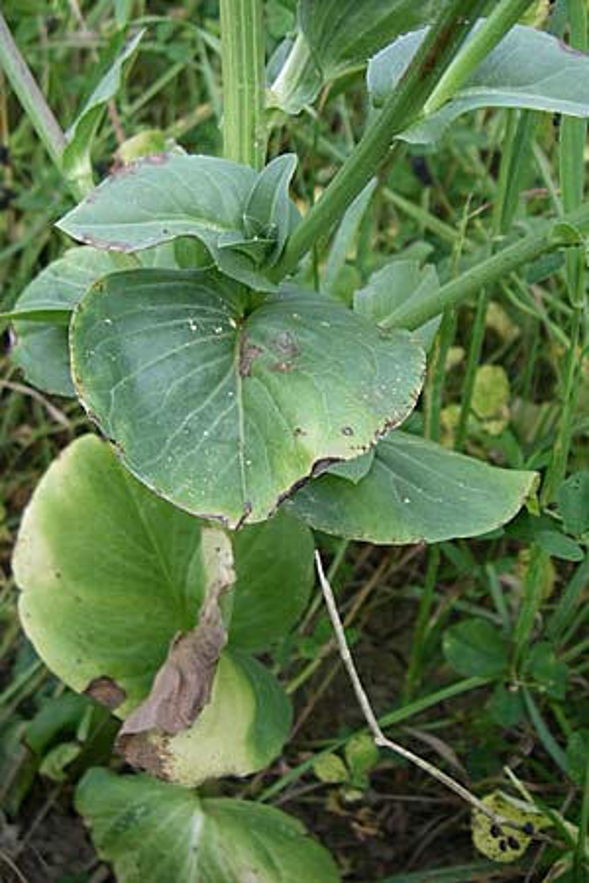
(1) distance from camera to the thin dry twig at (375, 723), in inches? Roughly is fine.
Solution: 24 in
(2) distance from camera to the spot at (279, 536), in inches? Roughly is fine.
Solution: 28 in
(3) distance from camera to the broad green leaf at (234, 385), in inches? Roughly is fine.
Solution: 23 in
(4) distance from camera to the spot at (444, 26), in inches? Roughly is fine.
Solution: 20 in
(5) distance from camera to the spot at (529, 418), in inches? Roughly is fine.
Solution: 32 in
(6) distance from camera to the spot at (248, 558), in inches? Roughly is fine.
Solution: 28 in
